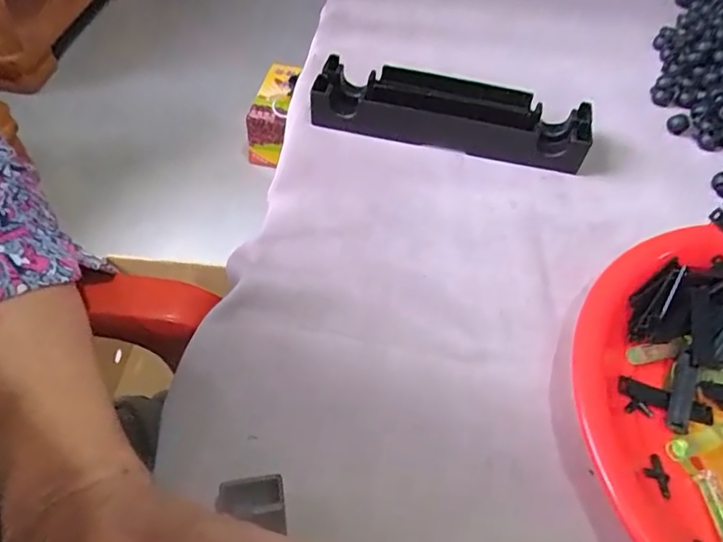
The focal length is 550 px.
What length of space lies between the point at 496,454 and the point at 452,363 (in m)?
0.049

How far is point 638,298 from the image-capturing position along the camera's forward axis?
29.8cm

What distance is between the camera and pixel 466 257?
332 millimetres

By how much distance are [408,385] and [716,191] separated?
0.912 feet

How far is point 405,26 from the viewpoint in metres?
0.522

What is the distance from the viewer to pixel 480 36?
50.8 centimetres

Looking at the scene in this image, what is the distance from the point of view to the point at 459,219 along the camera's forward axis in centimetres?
35.3

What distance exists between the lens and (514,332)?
0.978 feet

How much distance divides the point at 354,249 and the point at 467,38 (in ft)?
0.952

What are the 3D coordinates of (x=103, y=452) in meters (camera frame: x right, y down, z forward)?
(-0.107, 0.075, 0.227)

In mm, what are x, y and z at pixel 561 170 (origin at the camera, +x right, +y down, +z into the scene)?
(144, -73, 392)

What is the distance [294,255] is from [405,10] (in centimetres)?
32.2

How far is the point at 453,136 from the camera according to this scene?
392 mm

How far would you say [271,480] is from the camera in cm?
21.6

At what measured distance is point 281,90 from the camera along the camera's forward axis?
115.9 centimetres

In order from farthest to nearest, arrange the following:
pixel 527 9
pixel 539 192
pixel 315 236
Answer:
1. pixel 527 9
2. pixel 539 192
3. pixel 315 236

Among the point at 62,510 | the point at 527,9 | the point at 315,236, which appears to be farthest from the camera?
the point at 527,9

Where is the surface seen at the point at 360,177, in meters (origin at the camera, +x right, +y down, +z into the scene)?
(-0.001, -0.065, 0.377)

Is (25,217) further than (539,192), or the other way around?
(539,192)

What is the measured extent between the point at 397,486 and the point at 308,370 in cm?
7.3

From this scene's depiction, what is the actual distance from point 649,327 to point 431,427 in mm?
130

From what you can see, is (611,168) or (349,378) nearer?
(349,378)

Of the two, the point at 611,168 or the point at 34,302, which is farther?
the point at 611,168
